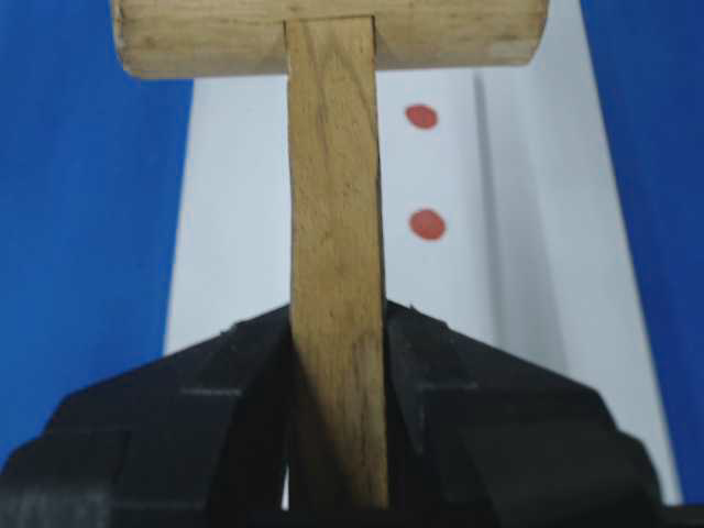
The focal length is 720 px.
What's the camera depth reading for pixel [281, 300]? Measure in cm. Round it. 32 cm.
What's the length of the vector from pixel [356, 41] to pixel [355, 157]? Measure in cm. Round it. 2 cm.
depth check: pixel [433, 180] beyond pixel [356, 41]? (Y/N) Y.
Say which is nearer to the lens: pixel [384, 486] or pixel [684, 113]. Pixel [384, 486].
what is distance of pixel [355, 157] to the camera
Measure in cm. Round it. 13 cm.
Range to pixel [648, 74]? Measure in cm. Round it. 43 cm.
